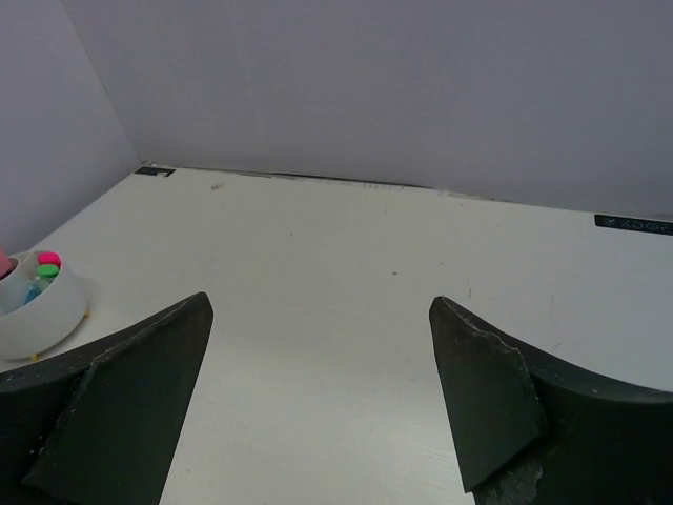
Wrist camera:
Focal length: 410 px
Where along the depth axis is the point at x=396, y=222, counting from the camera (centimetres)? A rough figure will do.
~71 cm
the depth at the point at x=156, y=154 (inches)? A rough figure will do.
~40 in
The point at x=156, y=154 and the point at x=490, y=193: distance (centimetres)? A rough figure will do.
~79 cm
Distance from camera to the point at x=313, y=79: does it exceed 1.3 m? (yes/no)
no
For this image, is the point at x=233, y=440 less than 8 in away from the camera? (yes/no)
no
